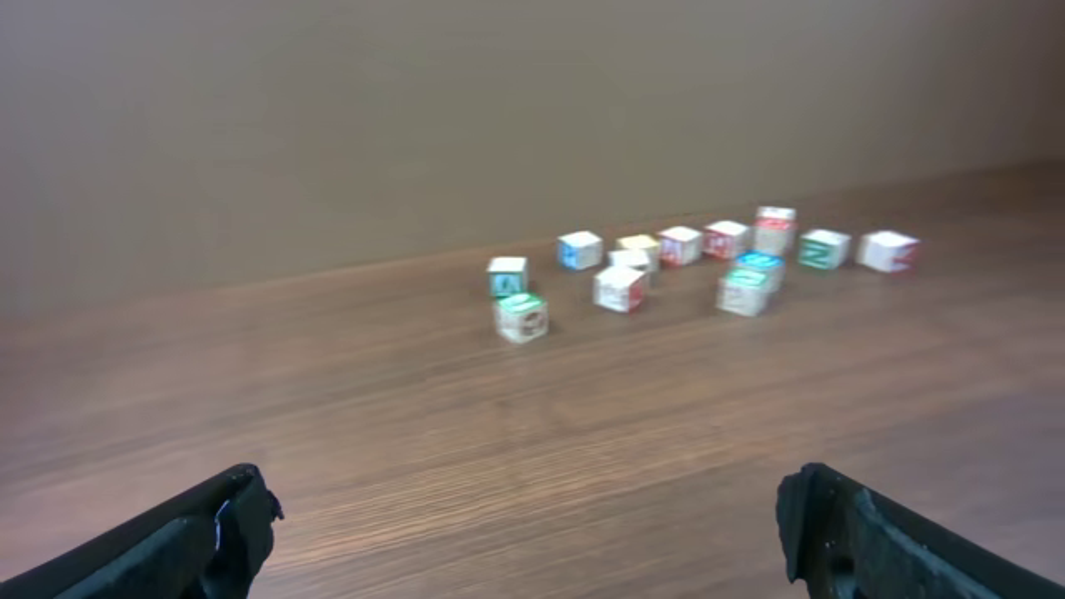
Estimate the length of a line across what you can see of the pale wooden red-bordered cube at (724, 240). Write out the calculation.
Real size ≈ 4.3 cm
Endpoints: (704, 240), (747, 240)
Size in pixels = 747 − 704 = 43 px
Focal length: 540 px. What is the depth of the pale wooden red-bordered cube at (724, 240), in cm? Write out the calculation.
Depth = focal length × real size ÷ size in pixels = 540 × 4.3 ÷ 43 = 54.0 cm
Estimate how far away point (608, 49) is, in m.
0.573
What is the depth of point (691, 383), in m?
0.393
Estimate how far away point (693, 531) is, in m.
0.285
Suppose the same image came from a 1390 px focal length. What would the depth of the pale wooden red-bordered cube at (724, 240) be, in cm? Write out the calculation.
Depth = focal length × real size ÷ size in pixels = 1390 × 4.3 ÷ 43 = 139.0 cm
